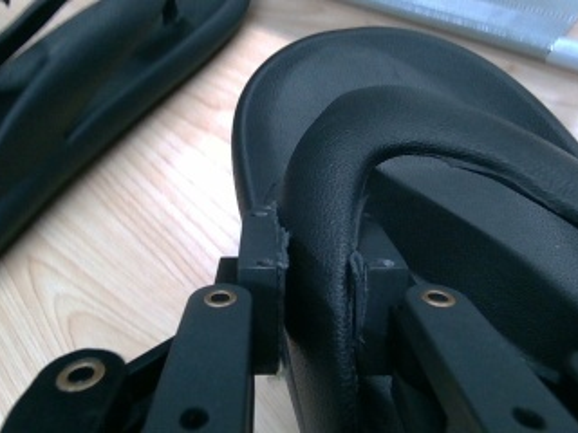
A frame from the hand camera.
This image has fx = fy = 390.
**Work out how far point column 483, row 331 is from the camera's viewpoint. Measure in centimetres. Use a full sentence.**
From the lens, point column 483, row 331 is about 6 cm away.

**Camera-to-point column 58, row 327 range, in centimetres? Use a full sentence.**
Point column 58, row 327 has a depth from the camera of 17 cm.

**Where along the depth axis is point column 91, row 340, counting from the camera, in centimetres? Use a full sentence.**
From the viewpoint of this photo, point column 91, row 340 is 17 cm away.

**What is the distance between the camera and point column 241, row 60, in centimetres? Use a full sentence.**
From where the picture was taken, point column 241, row 60 is about 24 cm away.

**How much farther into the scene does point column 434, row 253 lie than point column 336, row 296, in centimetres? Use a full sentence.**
From the camera, point column 434, row 253 is more distant than point column 336, row 296 by 5 cm.

